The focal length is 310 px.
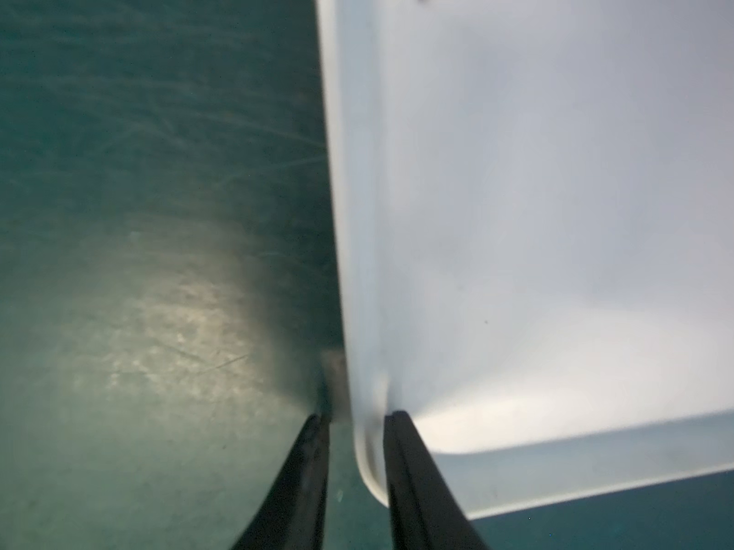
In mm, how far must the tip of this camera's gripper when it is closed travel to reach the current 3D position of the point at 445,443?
29

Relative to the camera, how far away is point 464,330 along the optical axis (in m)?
0.093

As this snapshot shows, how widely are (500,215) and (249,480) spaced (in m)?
0.115

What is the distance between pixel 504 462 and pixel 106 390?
128 millimetres

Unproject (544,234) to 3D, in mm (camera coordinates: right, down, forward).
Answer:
(49, -11, 88)

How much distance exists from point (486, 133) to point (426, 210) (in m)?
0.022

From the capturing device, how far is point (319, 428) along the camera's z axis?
8.7 cm

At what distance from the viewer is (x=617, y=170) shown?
0.084 metres

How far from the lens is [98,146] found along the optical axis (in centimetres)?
6.5

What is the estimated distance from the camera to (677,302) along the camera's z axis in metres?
0.104

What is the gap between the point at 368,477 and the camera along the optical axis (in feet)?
0.311

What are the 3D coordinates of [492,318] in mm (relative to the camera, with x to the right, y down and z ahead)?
(37, 12, 94)

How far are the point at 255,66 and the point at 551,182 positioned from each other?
0.254 feet

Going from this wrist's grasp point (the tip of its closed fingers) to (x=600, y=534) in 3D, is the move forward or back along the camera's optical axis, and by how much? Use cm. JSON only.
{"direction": "forward", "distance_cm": 6.2}

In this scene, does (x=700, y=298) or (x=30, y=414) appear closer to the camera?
(x=30, y=414)

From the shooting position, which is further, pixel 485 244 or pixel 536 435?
pixel 536 435

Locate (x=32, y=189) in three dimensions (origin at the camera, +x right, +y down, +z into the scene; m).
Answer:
(-0.076, -0.018, 0.065)

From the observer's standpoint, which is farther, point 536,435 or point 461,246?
point 536,435

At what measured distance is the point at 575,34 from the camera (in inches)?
2.79

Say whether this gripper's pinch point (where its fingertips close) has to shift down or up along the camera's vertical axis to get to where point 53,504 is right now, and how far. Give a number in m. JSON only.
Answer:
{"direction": "down", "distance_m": 0.023}

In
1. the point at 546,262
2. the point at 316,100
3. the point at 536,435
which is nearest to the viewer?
the point at 316,100

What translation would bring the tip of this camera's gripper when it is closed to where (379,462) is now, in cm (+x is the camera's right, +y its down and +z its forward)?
(0.4, 0.6, 0.1)

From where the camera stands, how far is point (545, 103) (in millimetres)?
75

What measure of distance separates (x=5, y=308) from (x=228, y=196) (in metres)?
0.063

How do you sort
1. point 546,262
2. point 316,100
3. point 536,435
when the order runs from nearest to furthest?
point 316,100 < point 546,262 < point 536,435

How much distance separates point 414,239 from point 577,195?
4.5 cm

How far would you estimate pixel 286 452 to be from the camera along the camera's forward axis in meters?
0.107
